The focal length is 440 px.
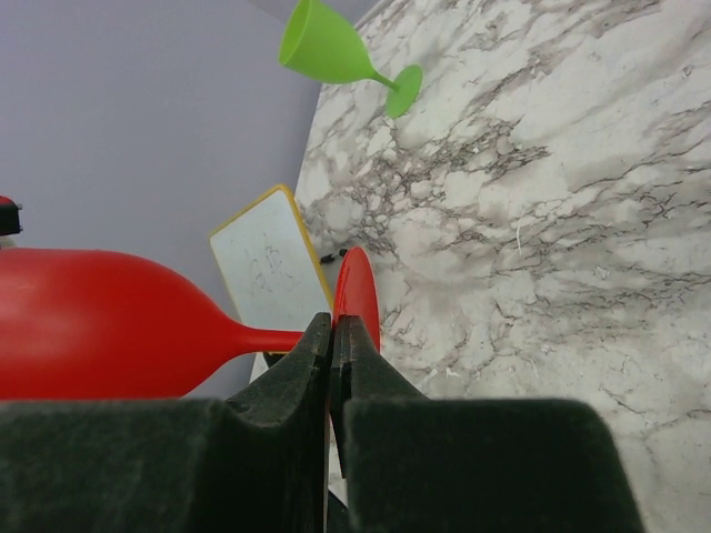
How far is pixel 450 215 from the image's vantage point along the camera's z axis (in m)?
0.452

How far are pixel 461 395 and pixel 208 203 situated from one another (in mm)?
593

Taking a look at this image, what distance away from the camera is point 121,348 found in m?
0.164

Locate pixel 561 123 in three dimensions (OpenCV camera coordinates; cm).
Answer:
(17.1, -12.1, 36.3)

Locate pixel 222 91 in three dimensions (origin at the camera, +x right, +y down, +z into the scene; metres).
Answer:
(-0.249, -0.326, 0.802)

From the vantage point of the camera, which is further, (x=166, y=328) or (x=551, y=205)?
(x=551, y=205)

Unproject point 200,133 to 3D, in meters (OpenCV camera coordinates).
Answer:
(-0.283, -0.242, 0.783)

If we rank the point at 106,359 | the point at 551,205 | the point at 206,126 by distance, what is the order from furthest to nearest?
the point at 206,126 → the point at 551,205 → the point at 106,359

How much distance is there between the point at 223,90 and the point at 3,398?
754 millimetres

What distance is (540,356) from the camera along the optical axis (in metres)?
0.329

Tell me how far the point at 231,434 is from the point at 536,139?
1.335 ft

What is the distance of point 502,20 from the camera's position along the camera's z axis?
17.99 inches

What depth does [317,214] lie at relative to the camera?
0.728 m

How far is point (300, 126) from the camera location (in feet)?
2.895

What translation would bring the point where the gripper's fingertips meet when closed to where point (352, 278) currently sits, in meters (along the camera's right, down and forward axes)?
(0.005, -0.015, 0.018)

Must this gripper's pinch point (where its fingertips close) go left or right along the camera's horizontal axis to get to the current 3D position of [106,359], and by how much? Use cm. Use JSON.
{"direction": "left", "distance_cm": 8.8}

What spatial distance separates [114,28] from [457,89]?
589 millimetres

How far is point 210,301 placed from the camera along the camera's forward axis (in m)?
0.190

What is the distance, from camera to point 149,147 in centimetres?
74.0

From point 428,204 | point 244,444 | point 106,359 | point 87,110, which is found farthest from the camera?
point 87,110

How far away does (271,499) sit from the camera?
0.048m

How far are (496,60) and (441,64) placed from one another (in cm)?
9.7

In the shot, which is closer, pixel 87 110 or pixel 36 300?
pixel 36 300

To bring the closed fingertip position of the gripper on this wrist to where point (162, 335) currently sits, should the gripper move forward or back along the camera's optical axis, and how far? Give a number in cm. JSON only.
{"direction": "forward", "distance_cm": 2.1}

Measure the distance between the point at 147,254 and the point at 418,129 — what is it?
501 mm

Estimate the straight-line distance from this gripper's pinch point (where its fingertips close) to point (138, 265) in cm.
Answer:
9.7

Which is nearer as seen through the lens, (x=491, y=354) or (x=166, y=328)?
(x=166, y=328)
